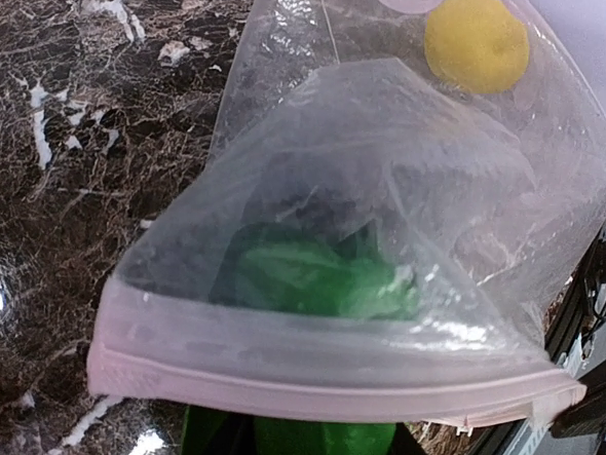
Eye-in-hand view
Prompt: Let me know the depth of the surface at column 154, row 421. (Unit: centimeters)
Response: 12.5 centimeters.

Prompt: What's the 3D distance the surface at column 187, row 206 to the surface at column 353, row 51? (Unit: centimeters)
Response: 12.9 centimeters.

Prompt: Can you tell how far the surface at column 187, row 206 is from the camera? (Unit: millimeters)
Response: 141 millimeters.

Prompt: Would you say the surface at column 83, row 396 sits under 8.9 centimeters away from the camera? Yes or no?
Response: No.

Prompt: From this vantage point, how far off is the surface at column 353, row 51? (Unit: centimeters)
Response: 18.5 centimeters.

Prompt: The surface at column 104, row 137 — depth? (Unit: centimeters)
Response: 12.9 centimeters.

